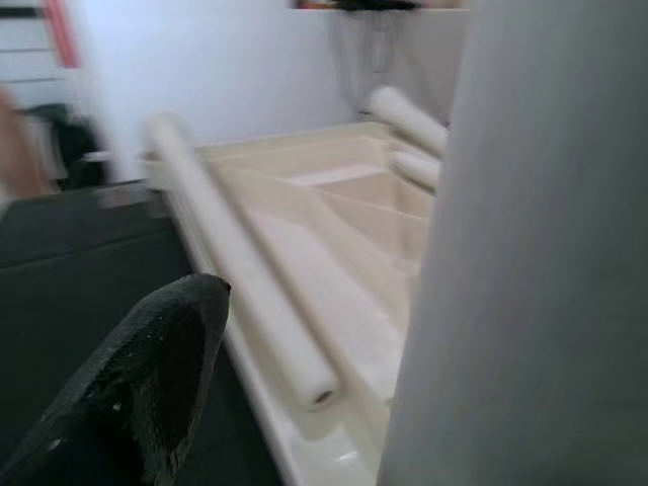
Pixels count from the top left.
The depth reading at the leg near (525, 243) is 3 inches.
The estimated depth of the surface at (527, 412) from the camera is 3 inches.
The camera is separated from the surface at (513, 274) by 3 inches.
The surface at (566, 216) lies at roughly 3 inches from the camera.
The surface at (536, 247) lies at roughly 3 inches from the camera.
